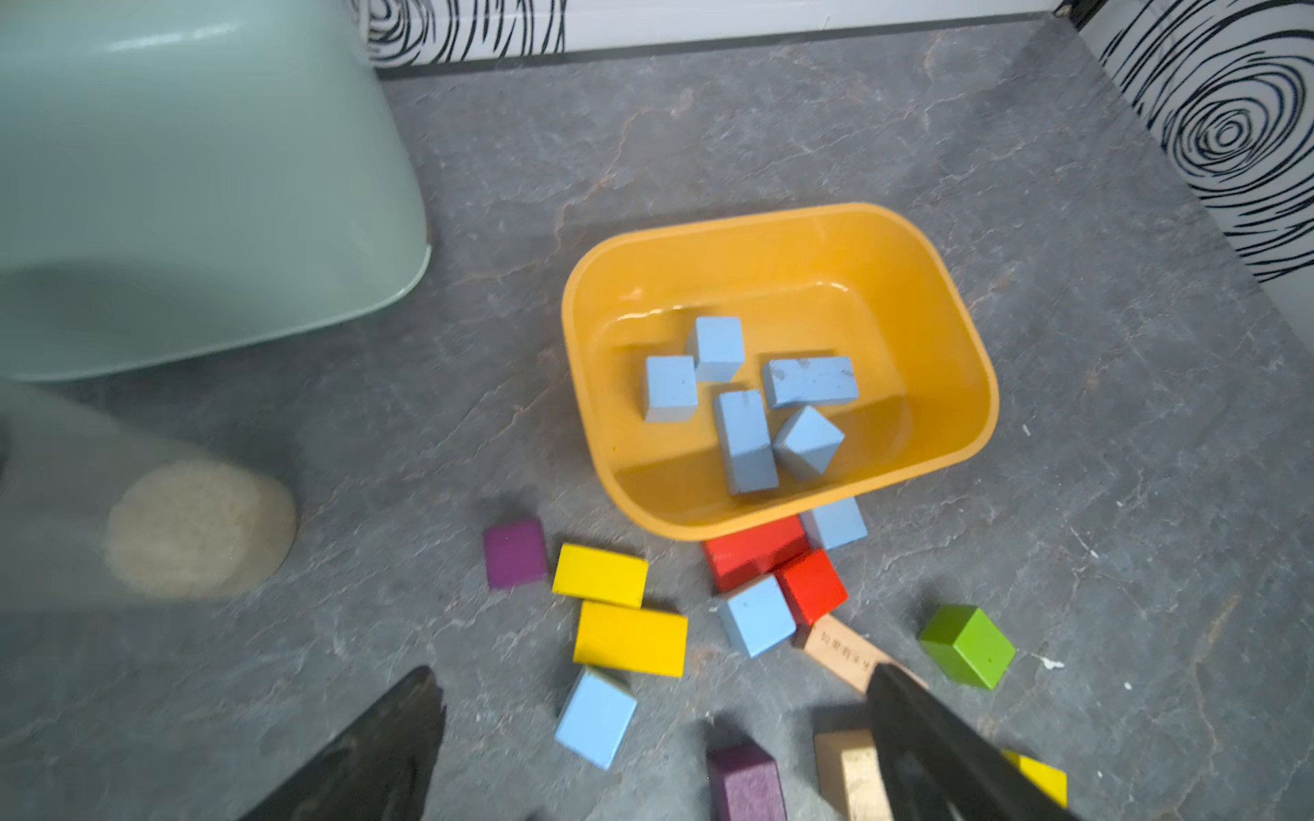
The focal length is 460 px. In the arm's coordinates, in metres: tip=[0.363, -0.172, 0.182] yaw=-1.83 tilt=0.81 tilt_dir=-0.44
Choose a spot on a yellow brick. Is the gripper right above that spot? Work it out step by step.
Yellow brick: pixel (627, 640)
Where the gripper would land: (597, 617)
Offset right in the picture ≈ 0.016 m
Offset up in the picture ≈ -0.011 m
Picture right, in the arm's axes = (cos(yaw), sin(yaw)) = (cos(-1.83), sin(-1.83)) = (-0.256, -0.967)
Picture up, in the arm's axes = (-sin(yaw), cos(yaw)) = (0.967, -0.256)
Move = offset right * picture right + offset up * picture up = 0.016 * (-0.256, -0.967) + (-0.011) * (0.967, -0.256) = (-0.015, -0.013) m
New position = tip + move = (0.363, -0.172) + (-0.015, -0.013) = (0.348, -0.185) m
Length of the move = sqrt((-0.015)^2 + (-0.013)^2) = 0.01985 m
Lined up (within 0.02 m)? 0.01985 < 0.02, so yes
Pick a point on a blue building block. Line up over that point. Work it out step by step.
Blue building block: pixel (590, 728)
Where the gripper would land: (597, 617)
Offset right in the picture ≈ -0.003 m
Offset up in the picture ≈ -0.045 m
Picture right, in the arm's axes = (cos(yaw), sin(yaw)) = (cos(-1.83), sin(-1.83)) = (-0.256, -0.967)
Picture up, in the arm's axes = (-sin(yaw), cos(yaw)) = (0.967, -0.256)
Move = offset right * picture right + offset up * picture up = -0.003 * (-0.256, -0.967) + (-0.045) * (0.967, -0.256) = (-0.043, 0.014) m
New position = tip + move = (0.363, -0.172) + (-0.043, 0.014) = (0.320, -0.158) m
Length of the move = sqrt((-0.043)^2 + 0.014^2) = 0.045 m
Already lined up (within 0.02 m)? 0.045 >= 0.02, so no
